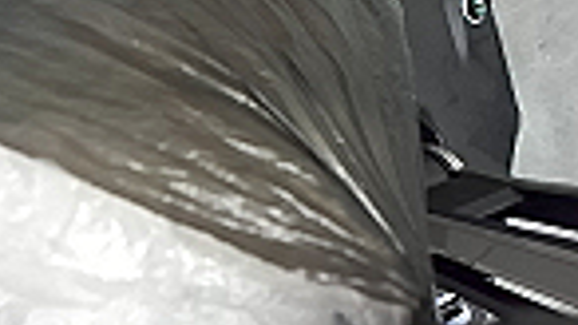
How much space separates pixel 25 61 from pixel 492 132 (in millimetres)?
621

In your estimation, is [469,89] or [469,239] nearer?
[469,239]

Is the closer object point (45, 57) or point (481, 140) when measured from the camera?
point (45, 57)

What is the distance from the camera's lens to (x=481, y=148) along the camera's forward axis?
56.3 cm

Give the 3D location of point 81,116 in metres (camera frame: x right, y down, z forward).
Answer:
(-0.065, -0.014, 0.115)

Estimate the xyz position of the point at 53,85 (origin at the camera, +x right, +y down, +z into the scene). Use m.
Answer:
(-0.075, -0.025, 0.117)

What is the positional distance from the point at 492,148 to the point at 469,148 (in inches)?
2.11

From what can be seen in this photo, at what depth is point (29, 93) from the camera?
11.6cm

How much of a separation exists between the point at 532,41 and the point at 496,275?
3.666 feet

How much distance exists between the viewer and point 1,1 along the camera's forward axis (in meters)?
0.129

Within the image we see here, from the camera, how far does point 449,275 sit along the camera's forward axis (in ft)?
0.810

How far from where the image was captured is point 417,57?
0.535 meters

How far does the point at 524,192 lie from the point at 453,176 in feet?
0.341

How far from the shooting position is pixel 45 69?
0.391 ft

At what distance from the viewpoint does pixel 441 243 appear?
0.255m

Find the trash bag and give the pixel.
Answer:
(239, 97)

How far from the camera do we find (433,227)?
0.262 m

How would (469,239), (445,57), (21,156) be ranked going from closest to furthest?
(21,156), (469,239), (445,57)
